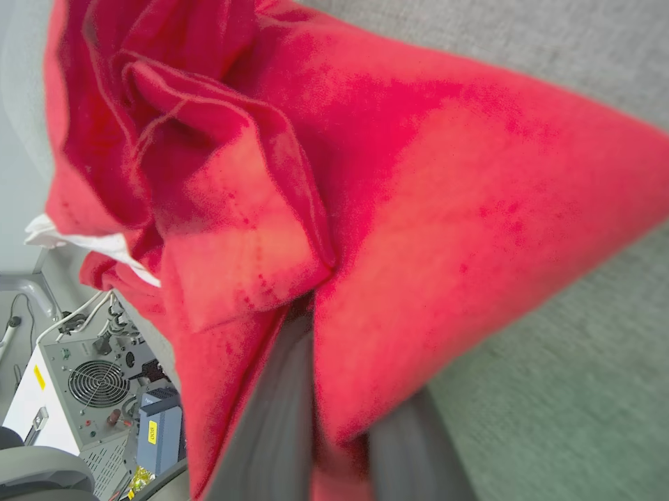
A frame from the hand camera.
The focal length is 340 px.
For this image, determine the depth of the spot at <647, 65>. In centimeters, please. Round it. 8 cm
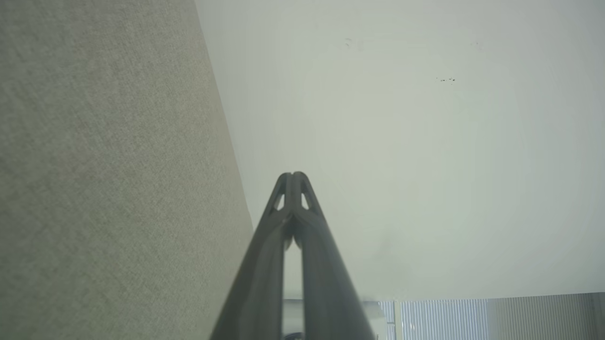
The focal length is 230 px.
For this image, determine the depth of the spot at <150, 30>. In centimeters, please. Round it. 20 cm
